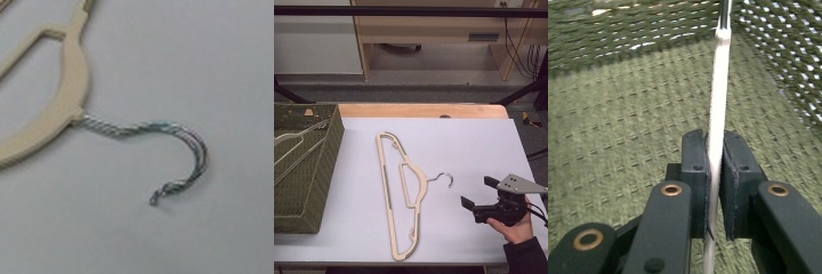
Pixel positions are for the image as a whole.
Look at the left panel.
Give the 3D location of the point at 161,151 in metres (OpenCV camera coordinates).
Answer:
(0.013, 0.007, 0.268)

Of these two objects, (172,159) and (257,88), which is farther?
(257,88)

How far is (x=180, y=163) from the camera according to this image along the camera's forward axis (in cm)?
26.2

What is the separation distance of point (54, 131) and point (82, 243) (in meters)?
0.072

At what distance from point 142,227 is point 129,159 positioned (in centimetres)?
4.4

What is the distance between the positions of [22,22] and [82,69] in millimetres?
85

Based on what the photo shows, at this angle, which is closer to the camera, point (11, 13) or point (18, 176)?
point (18, 176)

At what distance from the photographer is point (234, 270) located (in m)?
0.221

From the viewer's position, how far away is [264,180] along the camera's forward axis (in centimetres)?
25.4

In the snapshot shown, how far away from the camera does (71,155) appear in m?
0.265

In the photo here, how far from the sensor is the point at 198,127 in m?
0.280

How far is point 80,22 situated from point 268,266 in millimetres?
214

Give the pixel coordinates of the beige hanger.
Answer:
(39, 91)

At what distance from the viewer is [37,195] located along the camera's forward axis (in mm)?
246

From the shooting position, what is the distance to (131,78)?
31.0cm

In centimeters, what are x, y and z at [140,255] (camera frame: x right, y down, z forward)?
(0.0, 5.5, 22.4)

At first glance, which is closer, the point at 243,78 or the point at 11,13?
the point at 243,78

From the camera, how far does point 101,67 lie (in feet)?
1.041
